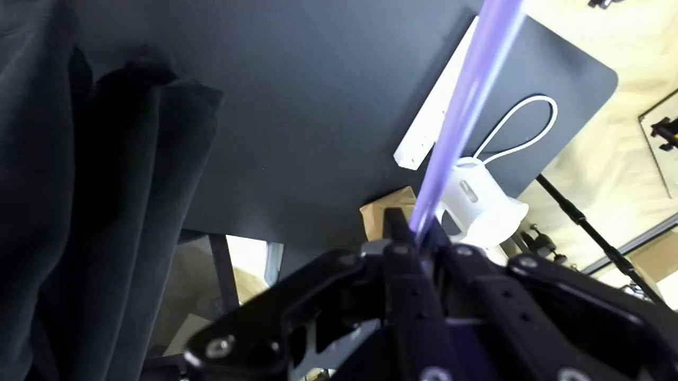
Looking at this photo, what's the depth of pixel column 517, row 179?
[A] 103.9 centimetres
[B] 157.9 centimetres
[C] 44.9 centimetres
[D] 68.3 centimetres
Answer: A
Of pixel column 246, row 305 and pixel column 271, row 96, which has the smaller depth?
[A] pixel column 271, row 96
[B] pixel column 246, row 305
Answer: B
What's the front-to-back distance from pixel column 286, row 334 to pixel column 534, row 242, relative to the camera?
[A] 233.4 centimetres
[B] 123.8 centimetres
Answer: A
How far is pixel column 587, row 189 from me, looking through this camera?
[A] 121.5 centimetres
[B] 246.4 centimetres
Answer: B
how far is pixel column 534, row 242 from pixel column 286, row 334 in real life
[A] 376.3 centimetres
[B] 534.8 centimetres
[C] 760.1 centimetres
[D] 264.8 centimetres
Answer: D
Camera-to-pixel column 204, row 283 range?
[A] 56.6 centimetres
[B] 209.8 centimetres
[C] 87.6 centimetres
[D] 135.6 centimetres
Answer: B
